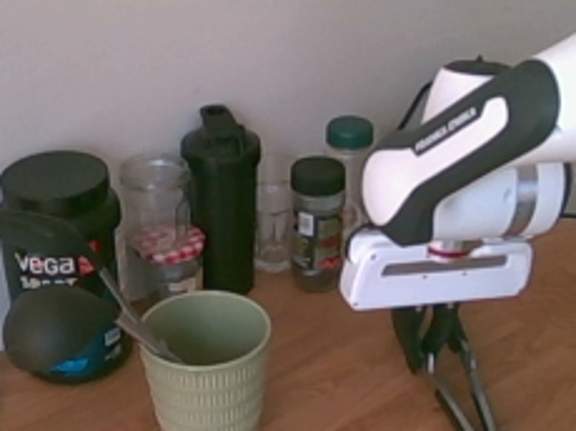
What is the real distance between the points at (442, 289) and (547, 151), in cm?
34.9
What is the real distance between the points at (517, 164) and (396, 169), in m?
0.123
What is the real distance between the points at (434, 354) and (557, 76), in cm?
46.6
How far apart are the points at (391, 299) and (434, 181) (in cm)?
25.9
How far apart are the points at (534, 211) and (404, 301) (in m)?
0.208
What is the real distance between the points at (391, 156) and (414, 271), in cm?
20.9
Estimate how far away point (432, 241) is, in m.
0.840
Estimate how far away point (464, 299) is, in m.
1.027
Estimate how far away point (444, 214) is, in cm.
80.9
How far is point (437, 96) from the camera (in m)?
0.906
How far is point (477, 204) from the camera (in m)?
0.819
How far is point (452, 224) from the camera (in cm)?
82.3
